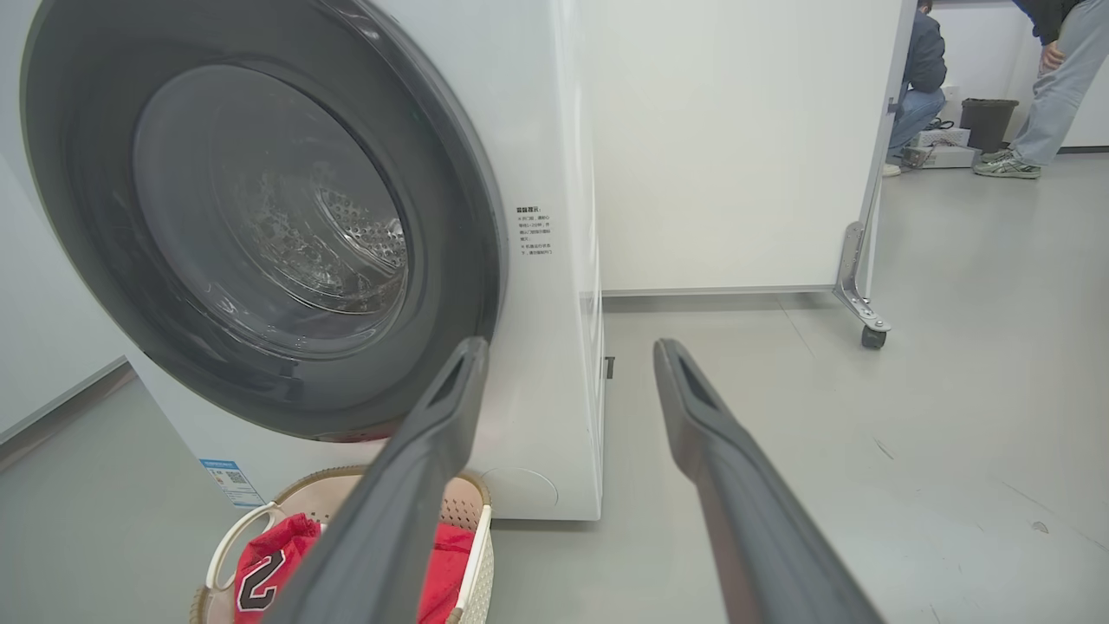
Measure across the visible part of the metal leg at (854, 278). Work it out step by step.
Real span ≈ 24.7 cm
Edge pixels: (844, 238), (871, 347)
Span in the image = √((871 - 844)² + (347 - 238)²) = 112 px
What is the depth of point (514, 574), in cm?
52.2
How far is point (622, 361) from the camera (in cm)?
89.3
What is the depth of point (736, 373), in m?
0.825
